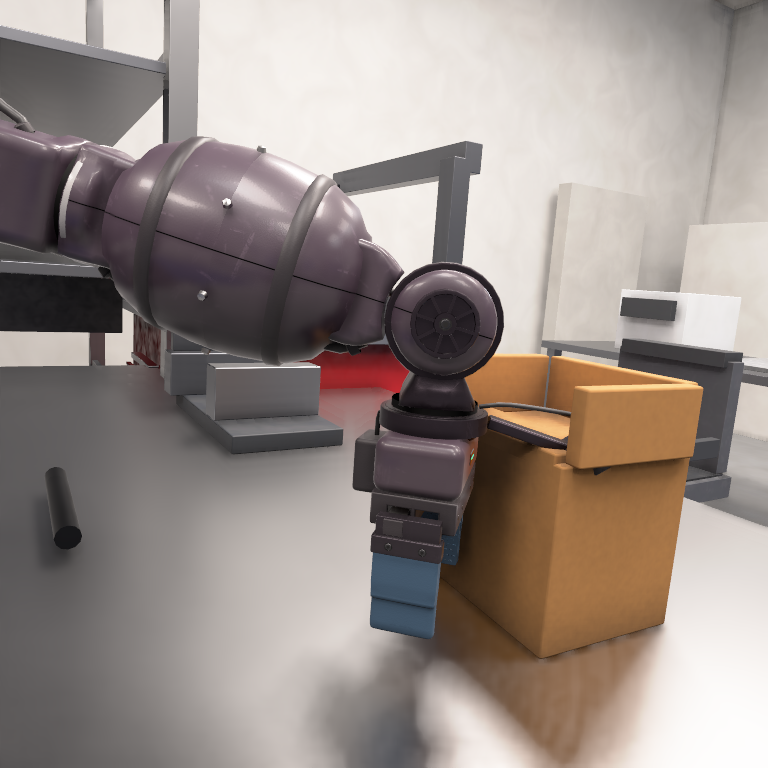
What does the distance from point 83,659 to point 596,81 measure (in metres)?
6.252

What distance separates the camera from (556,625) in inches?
15.94

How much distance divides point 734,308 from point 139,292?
11.590 ft

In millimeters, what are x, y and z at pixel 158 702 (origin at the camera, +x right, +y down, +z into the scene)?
(-123, 174, 341)

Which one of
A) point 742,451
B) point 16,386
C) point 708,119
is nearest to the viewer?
point 16,386

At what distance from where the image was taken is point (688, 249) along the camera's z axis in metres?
5.619

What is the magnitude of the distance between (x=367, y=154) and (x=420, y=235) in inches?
29.05

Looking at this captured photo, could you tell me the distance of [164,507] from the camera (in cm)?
61.5

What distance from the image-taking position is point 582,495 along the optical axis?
39.5 centimetres

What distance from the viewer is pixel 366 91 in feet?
14.644

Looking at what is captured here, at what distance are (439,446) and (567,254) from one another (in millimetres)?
5389

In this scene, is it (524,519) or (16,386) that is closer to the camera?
(524,519)

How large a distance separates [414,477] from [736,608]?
31.3 cm

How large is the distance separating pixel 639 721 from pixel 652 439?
16.6 centimetres

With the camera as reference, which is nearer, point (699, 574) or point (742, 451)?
point (699, 574)

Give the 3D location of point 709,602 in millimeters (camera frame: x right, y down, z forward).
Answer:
(259, 174, 498)

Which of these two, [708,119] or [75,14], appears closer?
[75,14]

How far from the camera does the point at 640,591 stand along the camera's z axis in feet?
1.441

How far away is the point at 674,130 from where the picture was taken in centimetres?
616.8

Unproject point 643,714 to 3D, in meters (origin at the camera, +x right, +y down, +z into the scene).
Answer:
(0.149, 0.190, 0.359)

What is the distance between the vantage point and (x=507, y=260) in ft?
17.684

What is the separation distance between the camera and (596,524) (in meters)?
0.405

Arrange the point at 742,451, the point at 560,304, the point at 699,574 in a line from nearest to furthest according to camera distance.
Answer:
the point at 699,574, the point at 742,451, the point at 560,304
